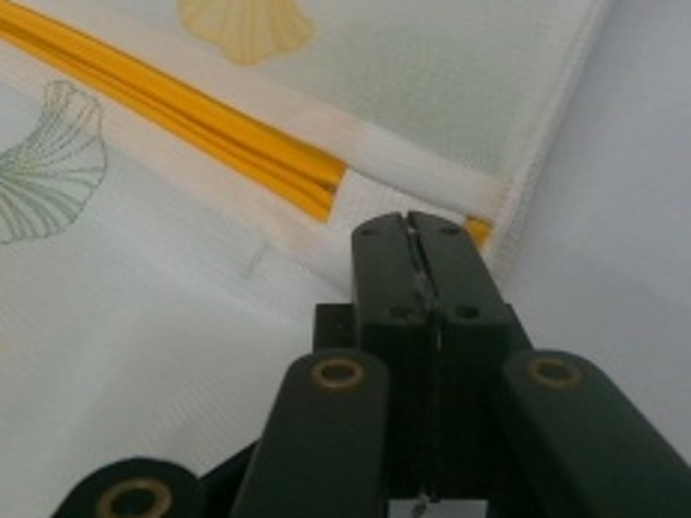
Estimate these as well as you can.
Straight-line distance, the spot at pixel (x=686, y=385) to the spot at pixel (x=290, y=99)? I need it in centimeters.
8.1 cm

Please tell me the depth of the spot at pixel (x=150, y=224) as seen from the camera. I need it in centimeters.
11.9 cm

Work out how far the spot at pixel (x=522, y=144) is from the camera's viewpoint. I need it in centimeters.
9.9 cm

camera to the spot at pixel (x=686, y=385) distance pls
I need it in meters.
0.097 m

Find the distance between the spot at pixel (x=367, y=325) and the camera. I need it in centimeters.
7.5 cm

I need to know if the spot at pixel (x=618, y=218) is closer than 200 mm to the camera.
yes

